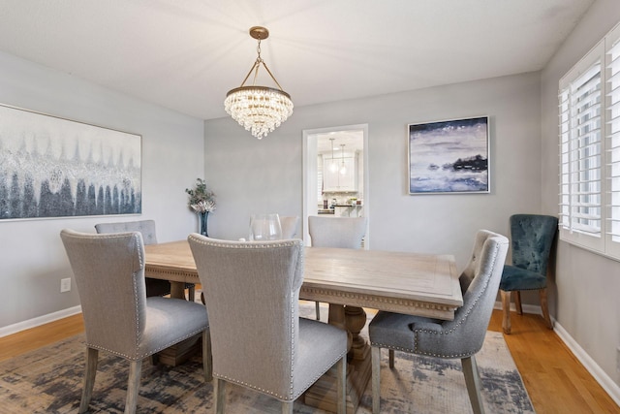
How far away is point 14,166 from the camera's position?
275 centimetres

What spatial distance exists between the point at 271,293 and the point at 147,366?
1.59 meters

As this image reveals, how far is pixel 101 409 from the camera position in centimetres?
167

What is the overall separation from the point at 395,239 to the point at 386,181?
27.6 inches

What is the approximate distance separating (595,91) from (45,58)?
4326 millimetres

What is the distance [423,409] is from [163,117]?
14.0 ft

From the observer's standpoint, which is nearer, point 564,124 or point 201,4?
point 201,4

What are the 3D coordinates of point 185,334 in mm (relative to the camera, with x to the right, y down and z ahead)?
(-681, 699, 1729)

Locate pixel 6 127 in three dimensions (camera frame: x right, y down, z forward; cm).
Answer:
(-259, -68, 270)

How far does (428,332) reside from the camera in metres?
1.50

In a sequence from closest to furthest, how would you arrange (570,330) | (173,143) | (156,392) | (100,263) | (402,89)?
(100,263), (156,392), (570,330), (402,89), (173,143)

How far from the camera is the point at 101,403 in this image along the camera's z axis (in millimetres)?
1713

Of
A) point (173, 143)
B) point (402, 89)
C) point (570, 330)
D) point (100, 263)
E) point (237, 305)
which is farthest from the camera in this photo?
point (173, 143)

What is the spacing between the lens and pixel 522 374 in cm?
203

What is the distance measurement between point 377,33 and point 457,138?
1.59 m

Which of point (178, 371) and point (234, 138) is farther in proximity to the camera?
point (234, 138)

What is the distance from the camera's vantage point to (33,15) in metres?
2.19

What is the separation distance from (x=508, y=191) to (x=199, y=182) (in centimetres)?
406

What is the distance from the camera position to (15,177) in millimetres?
2750

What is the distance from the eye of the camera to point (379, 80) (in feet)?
11.1

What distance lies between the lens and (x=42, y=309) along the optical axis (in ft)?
9.77

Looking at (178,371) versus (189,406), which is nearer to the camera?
(189,406)

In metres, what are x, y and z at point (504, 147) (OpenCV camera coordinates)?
(2.00, -0.61, 3.26)
